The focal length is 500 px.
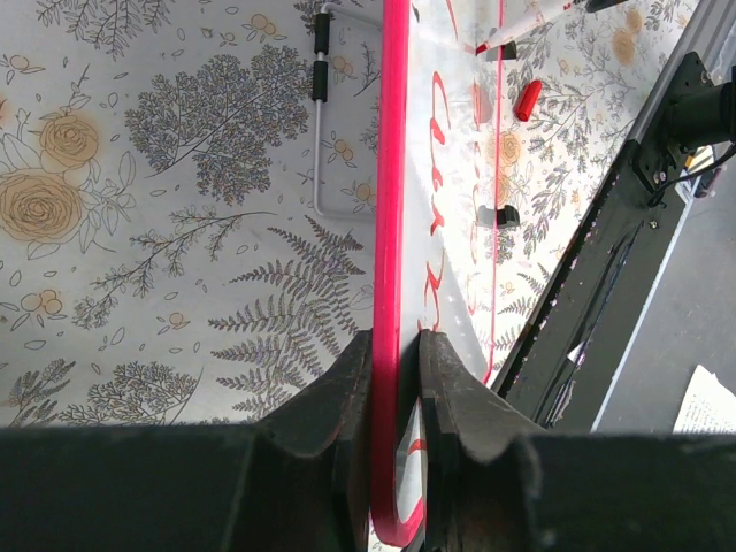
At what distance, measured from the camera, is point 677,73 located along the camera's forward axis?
22.14 inches

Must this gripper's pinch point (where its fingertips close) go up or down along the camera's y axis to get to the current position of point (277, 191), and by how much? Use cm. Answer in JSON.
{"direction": "up", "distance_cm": 7.7}

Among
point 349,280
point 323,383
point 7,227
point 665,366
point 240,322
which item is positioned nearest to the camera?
point 323,383

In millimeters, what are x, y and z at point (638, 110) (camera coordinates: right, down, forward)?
(307, -187, 534)

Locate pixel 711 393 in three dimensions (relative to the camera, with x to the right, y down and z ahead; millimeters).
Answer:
(439, 151, 590)

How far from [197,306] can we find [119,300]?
1.67 inches

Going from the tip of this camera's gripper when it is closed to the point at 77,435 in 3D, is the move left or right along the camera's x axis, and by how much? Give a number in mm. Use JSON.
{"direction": "left", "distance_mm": 31}

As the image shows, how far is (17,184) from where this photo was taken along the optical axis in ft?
0.908

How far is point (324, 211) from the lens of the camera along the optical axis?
355 millimetres

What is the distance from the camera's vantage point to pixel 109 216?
29.6 centimetres

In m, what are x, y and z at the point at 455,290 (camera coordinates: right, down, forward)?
(0.037, 0.006, 0.203)

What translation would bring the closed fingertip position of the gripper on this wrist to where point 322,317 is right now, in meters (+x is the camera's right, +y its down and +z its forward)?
(-0.042, 0.009, 0.204)

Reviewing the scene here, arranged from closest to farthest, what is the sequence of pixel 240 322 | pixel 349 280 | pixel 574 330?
pixel 240 322 → pixel 349 280 → pixel 574 330

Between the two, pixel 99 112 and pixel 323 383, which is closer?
pixel 323 383

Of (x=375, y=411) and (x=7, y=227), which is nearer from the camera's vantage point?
(x=375, y=411)

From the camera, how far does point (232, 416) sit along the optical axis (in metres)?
0.323

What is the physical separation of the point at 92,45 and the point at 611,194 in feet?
1.529

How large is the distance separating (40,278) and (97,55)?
0.130 meters

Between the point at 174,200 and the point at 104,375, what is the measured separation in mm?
109

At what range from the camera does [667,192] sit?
1.810 ft

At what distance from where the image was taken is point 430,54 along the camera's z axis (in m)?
0.144

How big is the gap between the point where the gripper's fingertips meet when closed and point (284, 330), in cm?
20.3

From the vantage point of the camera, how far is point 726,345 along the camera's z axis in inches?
24.13

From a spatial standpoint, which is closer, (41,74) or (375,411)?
(375,411)

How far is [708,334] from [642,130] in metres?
0.279

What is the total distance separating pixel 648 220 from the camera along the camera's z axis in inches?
20.94

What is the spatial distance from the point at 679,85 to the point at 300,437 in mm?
665
